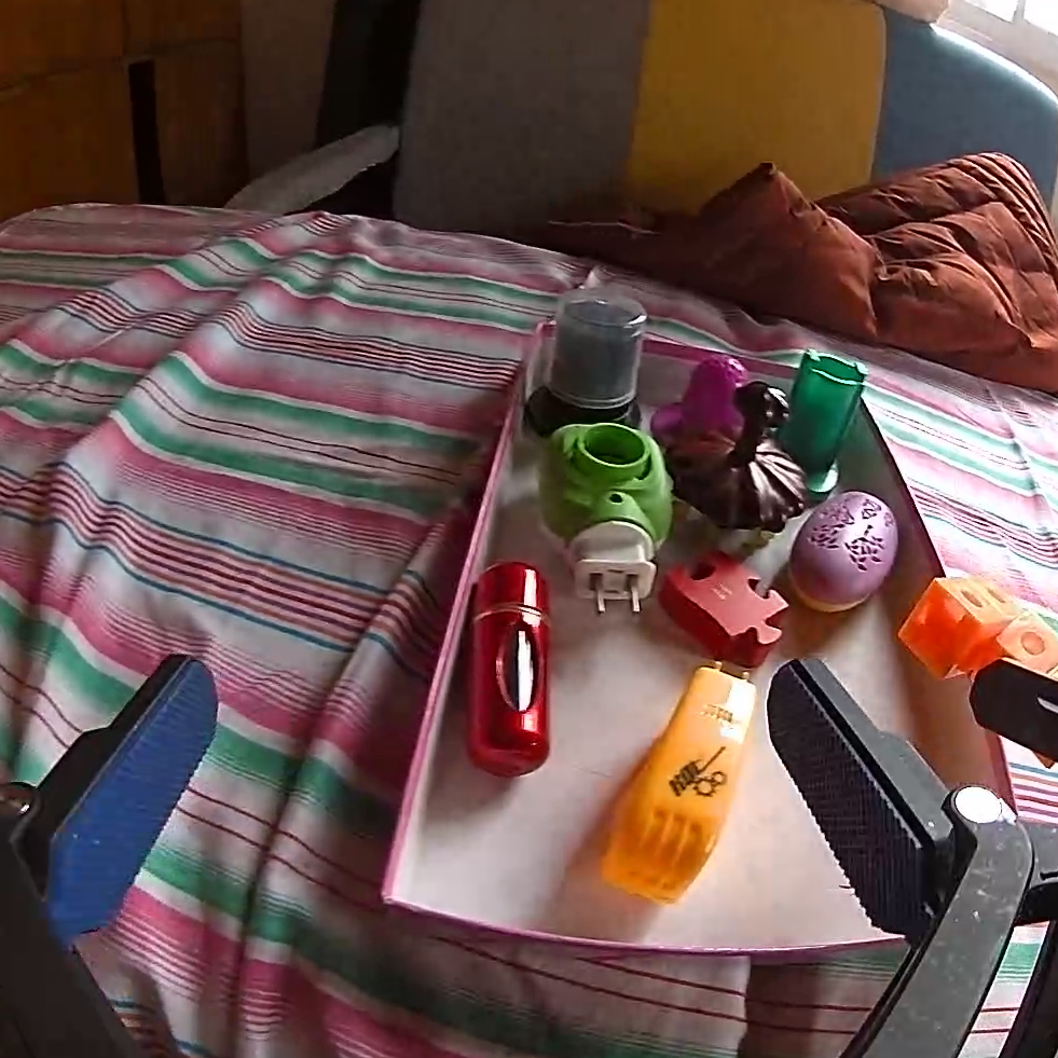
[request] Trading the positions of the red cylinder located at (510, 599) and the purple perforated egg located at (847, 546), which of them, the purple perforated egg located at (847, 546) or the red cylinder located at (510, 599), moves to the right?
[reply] the red cylinder
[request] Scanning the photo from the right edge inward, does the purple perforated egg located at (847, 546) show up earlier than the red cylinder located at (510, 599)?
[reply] yes
